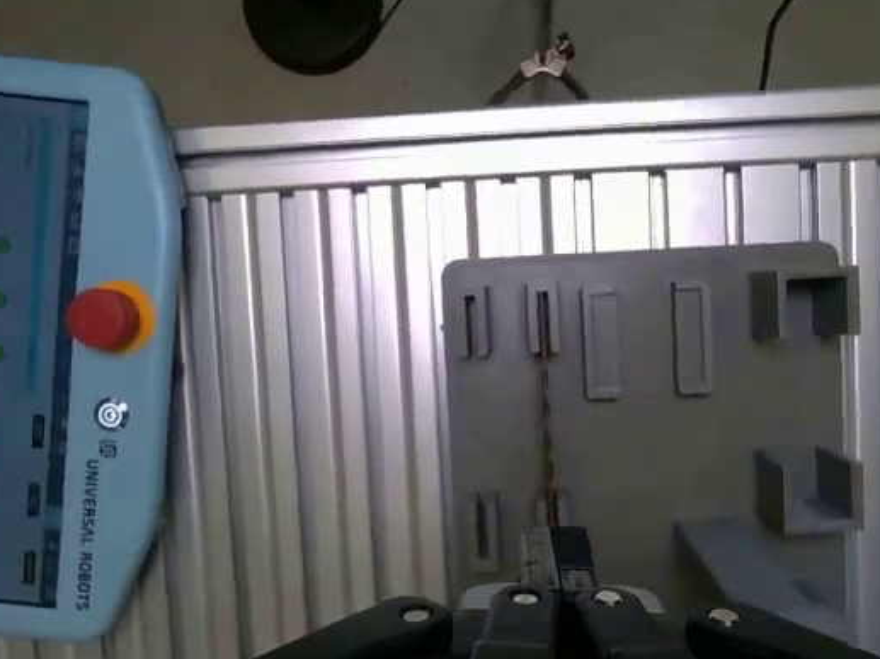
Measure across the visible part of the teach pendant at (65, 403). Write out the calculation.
True span ≈ 29.3 cm
Edges: (65, 63), (65, 639)
Span in the image = 639 - 63 = 576 px
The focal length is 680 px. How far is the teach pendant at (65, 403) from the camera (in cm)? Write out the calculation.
Depth = focal length · true span / span in the image = 680 · 29.3 / 576 = 34.6 cm
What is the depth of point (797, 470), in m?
0.352
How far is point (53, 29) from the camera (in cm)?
119.2
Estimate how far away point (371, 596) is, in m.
0.365
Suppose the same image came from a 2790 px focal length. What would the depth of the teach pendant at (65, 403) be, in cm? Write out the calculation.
Depth = focal length · true span / span in the image = 2790 · 29.3 / 576 = 141.9 cm
